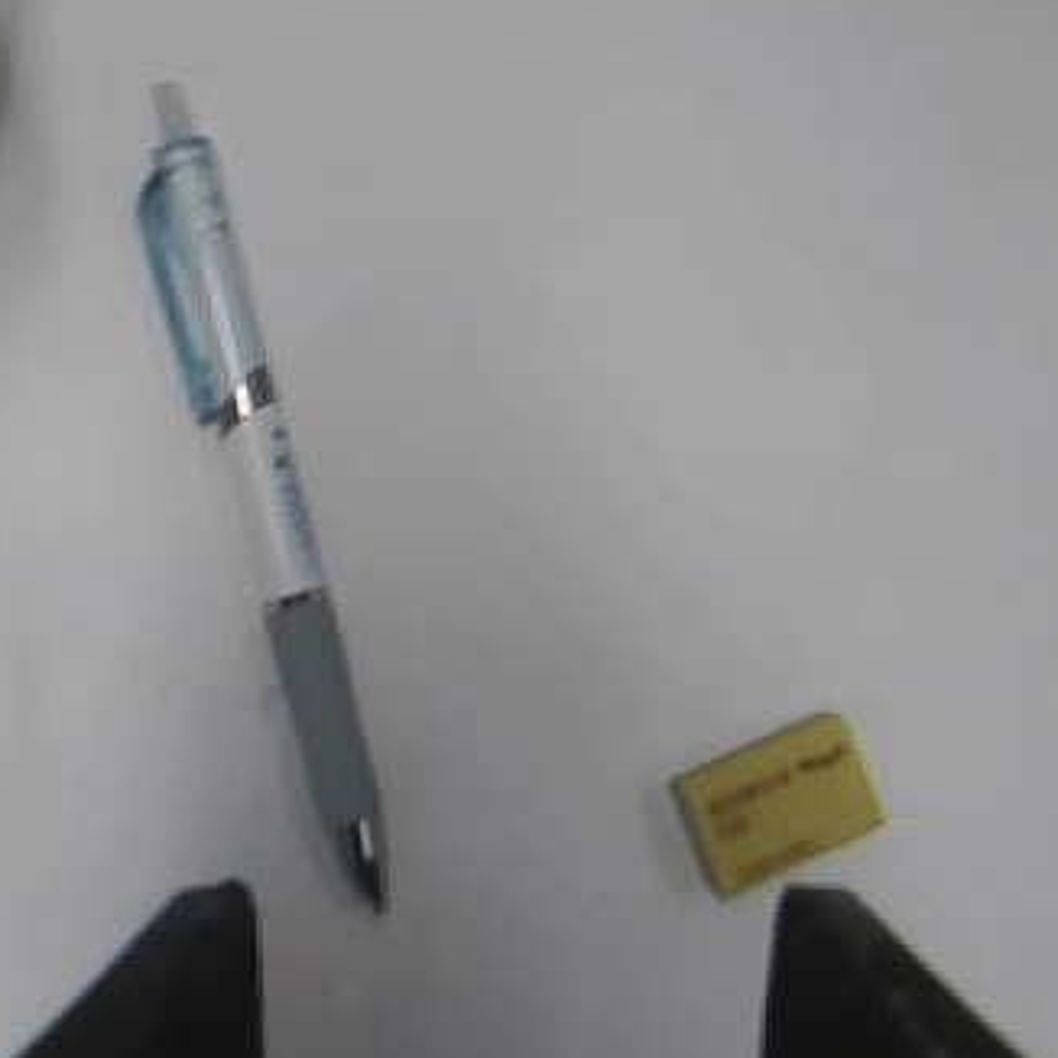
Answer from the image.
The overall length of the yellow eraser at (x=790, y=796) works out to 3 cm.
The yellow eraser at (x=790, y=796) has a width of 2 cm.
